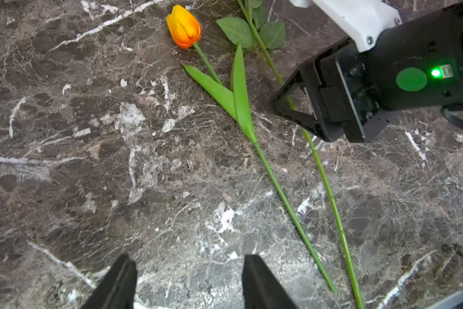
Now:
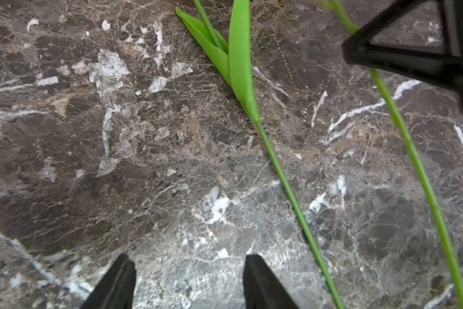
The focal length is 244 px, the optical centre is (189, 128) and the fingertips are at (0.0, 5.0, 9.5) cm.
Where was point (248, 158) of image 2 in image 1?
[245, 176]
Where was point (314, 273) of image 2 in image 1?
[307, 263]
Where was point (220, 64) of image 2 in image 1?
[226, 101]
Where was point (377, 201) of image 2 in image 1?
[350, 199]
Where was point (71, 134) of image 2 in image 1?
[105, 173]
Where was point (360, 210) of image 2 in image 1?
[338, 208]
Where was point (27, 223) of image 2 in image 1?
[77, 248]
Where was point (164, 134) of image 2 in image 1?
[177, 164]
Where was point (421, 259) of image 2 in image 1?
[391, 243]
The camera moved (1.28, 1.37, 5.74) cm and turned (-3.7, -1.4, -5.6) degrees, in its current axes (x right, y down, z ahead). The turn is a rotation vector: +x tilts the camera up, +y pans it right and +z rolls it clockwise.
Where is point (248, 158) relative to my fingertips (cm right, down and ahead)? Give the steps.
Match in image 1: (245, 176)
Lens distortion: small
Corrected for the turn = (245, 176) rotated by (3.7, 1.4, 5.6) degrees = (246, 166)
Disparity in y = 166 − 158 = 8 px, too small to triangulate
Depth by eye ≈ 21.8 cm
Right of the camera ≈ 5.3 cm
Down from the camera ≈ 2.5 cm
Offset = (right, down, depth) − fingertips = (5.3, 2.5, 21.8) − (0.0, 5.0, 9.5) = (5.3, -2.5, 12.3) cm
Would closing now pinch that exact spot? no
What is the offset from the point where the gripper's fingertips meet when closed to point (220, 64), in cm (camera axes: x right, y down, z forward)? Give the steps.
Match in image 1: (226, 101)
Lens distortion: small
Corrected for the turn = (226, 101) rotated by (3.7, 1.4, 5.6) degrees = (236, 89)
Disparity in y = 89 − 64 = 25 px
Pixels from centre = 89 − 128 = -39 px
Depth = (focal length × move down − pixels from centre × move ahead) / disparity = (244 × 1.37 − (-39) × 5.74) / 25 = (334.28 − (-223.86)) / 25 = 558.14 / 25 = 22.3 cm
Right of the camera ≈ 2.9 cm
Down from the camera ≈ -5.5 cm
Offset = (right, down, depth) − fingertips = (2.9, -5.5, 22.3) − (0.0, 5.0, 9.5) = (2.9, -10.5, 12.8) cm
Would closing now pinch that exact spot? no
